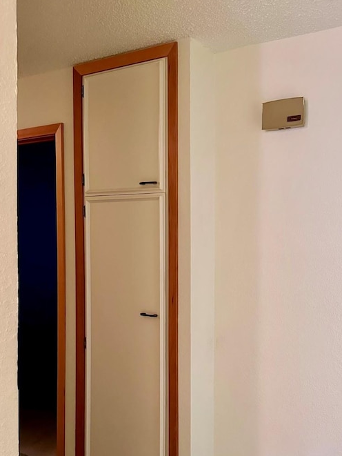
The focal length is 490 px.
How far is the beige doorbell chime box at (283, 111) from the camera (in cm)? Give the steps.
Endpoints: (261, 113), (305, 113)
True size ≈ 19.6 cm
Size in the image = 305 - 261 = 44 px
Depth = focal length · true size / size in the image = 490 · 19.6 / 44 = 218.3 cm
